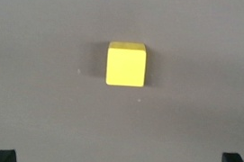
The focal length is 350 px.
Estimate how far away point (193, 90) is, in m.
0.517
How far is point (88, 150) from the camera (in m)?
0.532
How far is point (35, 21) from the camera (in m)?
0.497
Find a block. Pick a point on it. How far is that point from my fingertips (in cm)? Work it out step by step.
Where the fingertips would meet: pixel (122, 161), depth ≈ 16.4 cm
Block: pixel (127, 64), depth ≈ 45.9 cm
Forward = object depth - fingertip depth = 45.9 - 16.4 = 29.5 cm
Right of the fingertips ≈ -1.3 cm
Down from the fingertips ≈ -2.1 cm
Distance = √(forward² + right² + down²) = √(29.5² + (-1.3)² + (-2.1)²) = 29.6 cm
